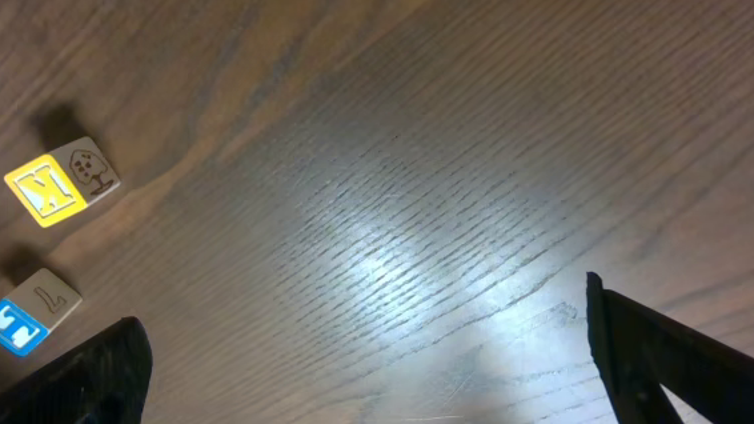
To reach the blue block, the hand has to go left.
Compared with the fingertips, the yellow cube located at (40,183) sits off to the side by 0.150 m to the left.
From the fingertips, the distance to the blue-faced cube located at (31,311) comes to 0.230 m.
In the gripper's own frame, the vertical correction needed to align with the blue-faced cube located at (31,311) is 0.092 m down.
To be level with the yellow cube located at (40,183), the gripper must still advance 0.112 m.
